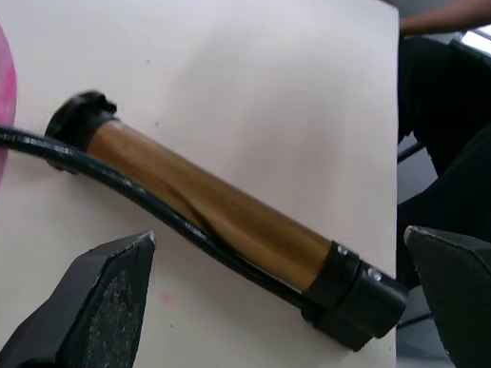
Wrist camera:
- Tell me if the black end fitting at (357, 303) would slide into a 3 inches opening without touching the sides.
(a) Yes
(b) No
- a
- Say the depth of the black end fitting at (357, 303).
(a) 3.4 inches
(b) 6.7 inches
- b
